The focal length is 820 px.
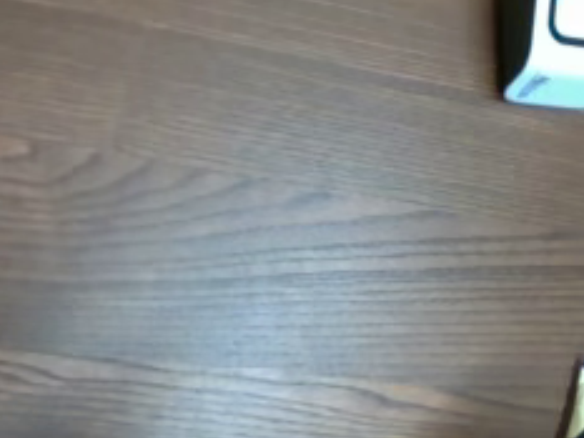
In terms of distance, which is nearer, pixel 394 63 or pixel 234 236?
pixel 234 236

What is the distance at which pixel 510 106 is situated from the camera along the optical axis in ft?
1.936

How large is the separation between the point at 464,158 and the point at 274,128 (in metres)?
0.139

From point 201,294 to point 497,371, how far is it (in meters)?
0.207

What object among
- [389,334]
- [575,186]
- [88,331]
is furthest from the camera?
[575,186]

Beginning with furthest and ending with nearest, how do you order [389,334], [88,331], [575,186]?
[575,186]
[389,334]
[88,331]

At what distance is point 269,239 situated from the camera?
1.737 ft

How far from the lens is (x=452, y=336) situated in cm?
54.7

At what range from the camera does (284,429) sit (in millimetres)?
509

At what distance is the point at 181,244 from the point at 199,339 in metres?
0.059

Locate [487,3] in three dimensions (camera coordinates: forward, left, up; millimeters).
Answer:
(603, -149, 164)

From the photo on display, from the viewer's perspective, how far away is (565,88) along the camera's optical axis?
0.563 m

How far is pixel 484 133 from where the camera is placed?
58.2cm

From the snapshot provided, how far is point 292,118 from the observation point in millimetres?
548

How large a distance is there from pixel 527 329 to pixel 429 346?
0.076m

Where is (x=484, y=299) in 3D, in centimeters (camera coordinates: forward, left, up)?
(55.7, -13.5, -5.6)

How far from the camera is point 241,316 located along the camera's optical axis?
516mm

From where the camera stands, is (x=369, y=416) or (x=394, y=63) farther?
(x=394, y=63)

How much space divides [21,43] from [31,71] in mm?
19

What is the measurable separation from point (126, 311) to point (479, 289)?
23.5 centimetres

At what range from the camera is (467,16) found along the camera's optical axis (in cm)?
59.6

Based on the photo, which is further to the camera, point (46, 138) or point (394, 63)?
point (394, 63)

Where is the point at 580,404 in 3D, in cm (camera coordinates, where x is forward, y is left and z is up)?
(54.8, -20.1, -12.9)
